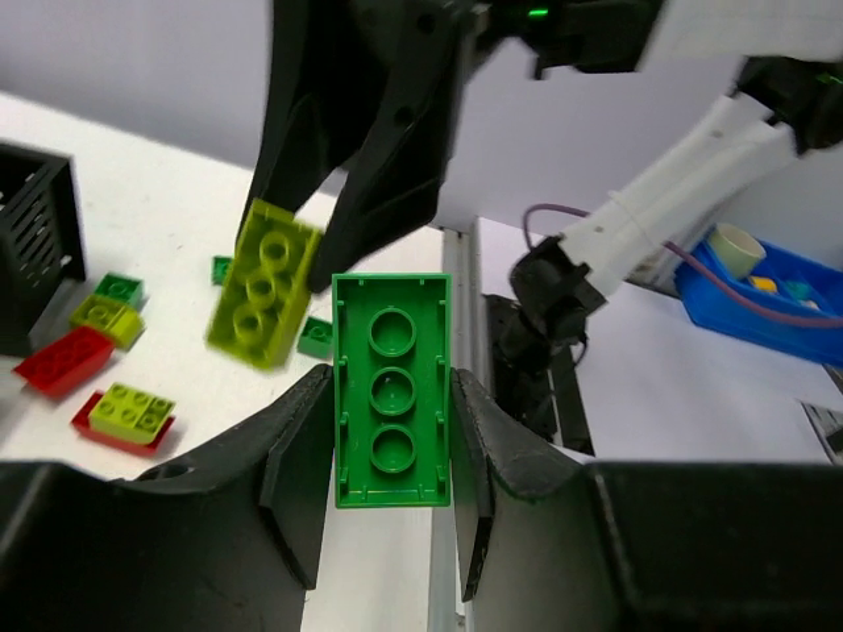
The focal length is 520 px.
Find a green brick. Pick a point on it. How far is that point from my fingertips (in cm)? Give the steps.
Where the fingertips would meet: at (393, 379), depth ≈ 14.9 cm
Green brick: at (390, 316), depth ≈ 14.0 cm
Ahead = object depth - fingertip depth = 14.0 - 14.9 = -0.9 cm
Right of the fingertips ≈ 0.0 cm
Down from the fingertips ≈ -1.8 cm
Distance = √(ahead² + right² + down²) = √((-0.9)² + 0.0² + (-1.8)²) = 2.0 cm
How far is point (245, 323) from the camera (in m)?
0.216
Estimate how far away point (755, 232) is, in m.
0.869
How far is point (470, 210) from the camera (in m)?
0.794
